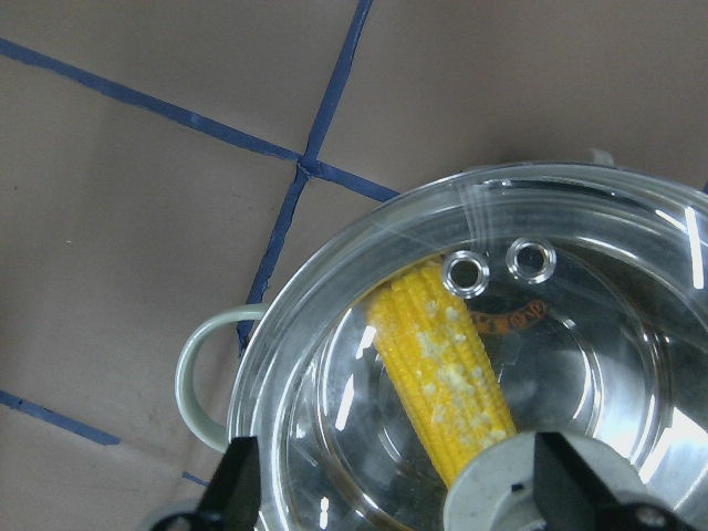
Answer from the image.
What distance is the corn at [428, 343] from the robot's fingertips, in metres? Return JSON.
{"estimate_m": 0.087}

